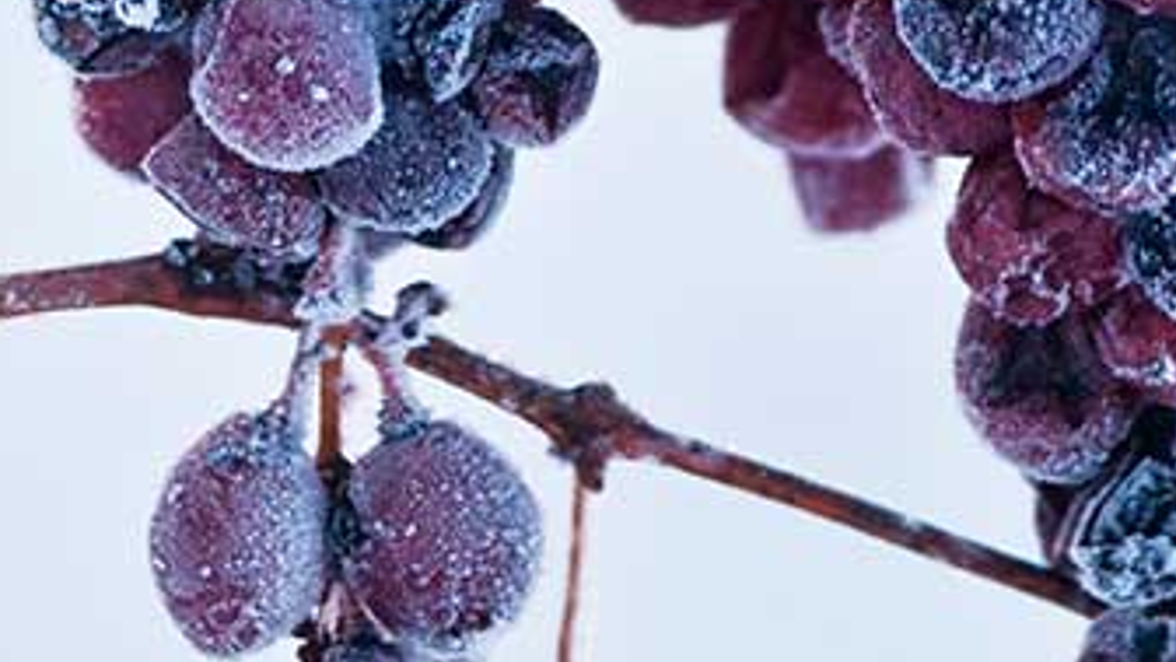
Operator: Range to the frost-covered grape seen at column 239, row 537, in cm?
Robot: ~29.4 centimetres
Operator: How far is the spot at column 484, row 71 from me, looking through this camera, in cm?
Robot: ~29.3 centimetres
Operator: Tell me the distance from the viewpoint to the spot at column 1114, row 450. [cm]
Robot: ~30.1 centimetres
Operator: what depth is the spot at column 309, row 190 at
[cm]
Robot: ~29.2 centimetres
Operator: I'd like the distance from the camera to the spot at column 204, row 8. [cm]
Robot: ~29.0 centimetres
